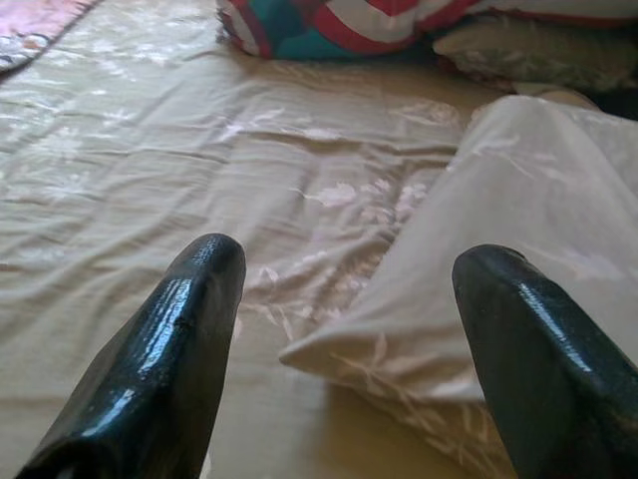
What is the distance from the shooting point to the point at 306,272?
488mm

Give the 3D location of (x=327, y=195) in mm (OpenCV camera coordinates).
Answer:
(6, -70, 599)

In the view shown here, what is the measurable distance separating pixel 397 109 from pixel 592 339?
0.763m

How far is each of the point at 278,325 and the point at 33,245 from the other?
30.8 centimetres

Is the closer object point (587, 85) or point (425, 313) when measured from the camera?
point (425, 313)

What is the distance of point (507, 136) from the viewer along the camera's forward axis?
1.889 ft

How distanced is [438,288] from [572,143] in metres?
0.364

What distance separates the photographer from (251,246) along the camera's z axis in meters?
0.508

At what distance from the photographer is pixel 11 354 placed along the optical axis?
0.384 m

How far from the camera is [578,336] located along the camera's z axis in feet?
0.211

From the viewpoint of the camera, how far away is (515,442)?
0.251 feet

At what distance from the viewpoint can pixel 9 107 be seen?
0.633 metres

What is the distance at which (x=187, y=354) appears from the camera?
6.3 centimetres

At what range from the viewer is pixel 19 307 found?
41.5 centimetres

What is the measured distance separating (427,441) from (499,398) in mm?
327

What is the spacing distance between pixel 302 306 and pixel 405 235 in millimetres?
145

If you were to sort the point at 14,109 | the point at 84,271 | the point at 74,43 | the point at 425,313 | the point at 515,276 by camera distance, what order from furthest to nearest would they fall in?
1. the point at 74,43
2. the point at 14,109
3. the point at 84,271
4. the point at 425,313
5. the point at 515,276

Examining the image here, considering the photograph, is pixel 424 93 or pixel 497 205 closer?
pixel 497 205

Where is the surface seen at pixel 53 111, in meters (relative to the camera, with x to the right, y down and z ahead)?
(-0.439, -0.213, 0.642)

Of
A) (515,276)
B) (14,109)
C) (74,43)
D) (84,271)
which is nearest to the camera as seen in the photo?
(515,276)

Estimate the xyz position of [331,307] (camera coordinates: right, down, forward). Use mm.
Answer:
(9, 75, 461)

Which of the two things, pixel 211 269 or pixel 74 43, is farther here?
pixel 74 43

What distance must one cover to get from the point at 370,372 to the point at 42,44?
865 mm
